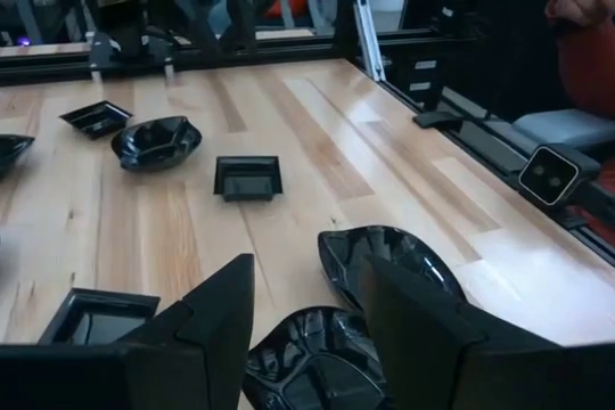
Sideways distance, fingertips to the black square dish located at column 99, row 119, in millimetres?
Left 220 mm
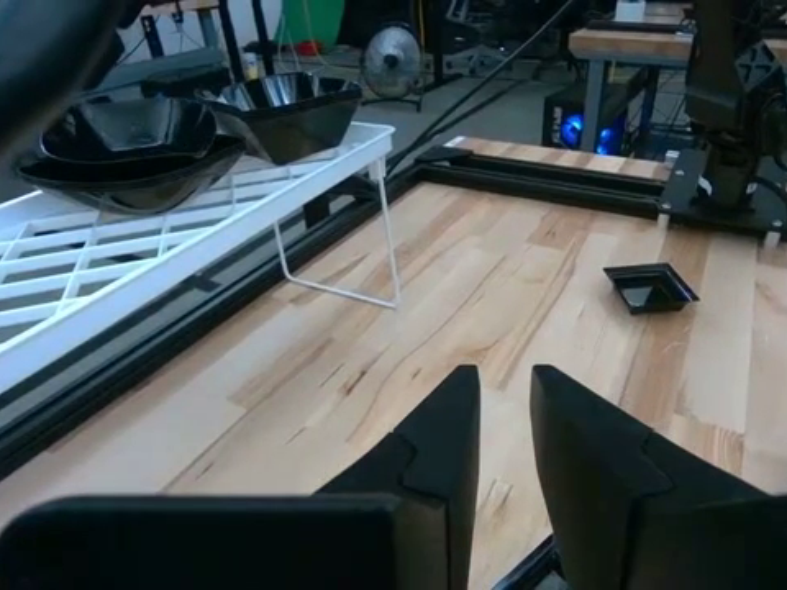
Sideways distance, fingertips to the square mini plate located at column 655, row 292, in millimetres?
Right 157 mm
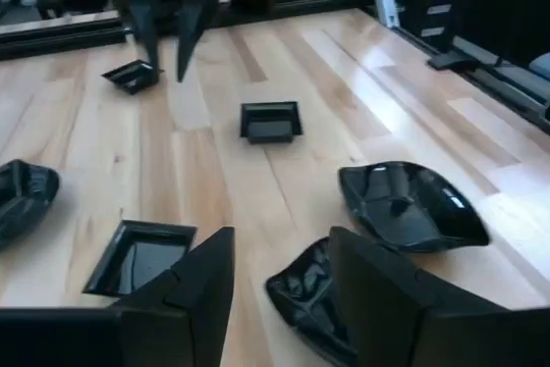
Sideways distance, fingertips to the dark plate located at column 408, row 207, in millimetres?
Right 104 mm
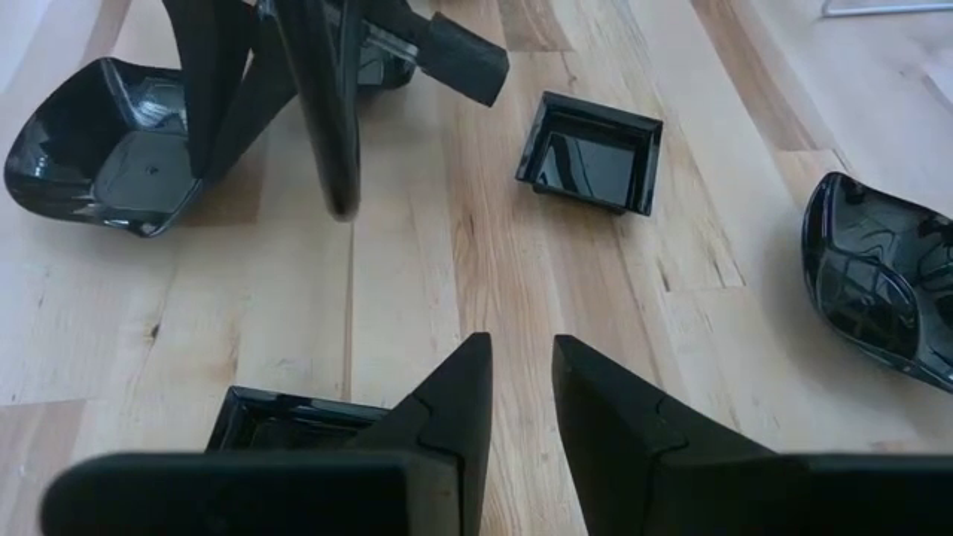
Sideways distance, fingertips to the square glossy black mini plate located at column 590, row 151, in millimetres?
Right 46 mm
